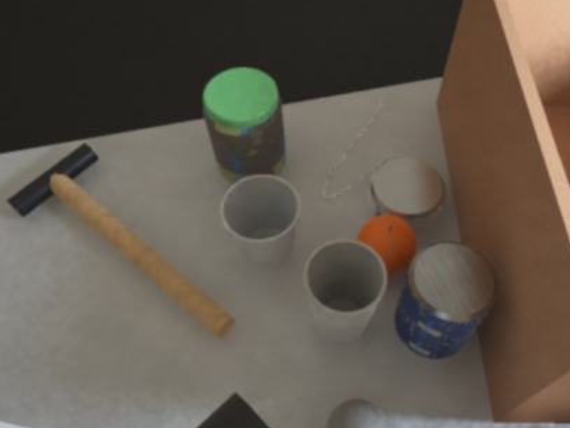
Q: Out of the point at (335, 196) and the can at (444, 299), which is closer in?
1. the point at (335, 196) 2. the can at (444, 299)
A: 2. the can at (444, 299)
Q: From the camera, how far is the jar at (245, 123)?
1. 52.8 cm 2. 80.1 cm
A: 1. 52.8 cm
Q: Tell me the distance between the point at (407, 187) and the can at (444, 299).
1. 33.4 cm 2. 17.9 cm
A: 2. 17.9 cm
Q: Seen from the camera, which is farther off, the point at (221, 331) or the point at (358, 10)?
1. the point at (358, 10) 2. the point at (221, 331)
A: 1. the point at (358, 10)
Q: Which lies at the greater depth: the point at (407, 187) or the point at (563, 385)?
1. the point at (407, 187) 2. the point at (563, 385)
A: 1. the point at (407, 187)
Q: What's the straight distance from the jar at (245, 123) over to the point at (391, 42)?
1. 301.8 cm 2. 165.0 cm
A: 2. 165.0 cm
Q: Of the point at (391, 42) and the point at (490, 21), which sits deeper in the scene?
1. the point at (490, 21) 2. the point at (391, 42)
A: 2. the point at (391, 42)
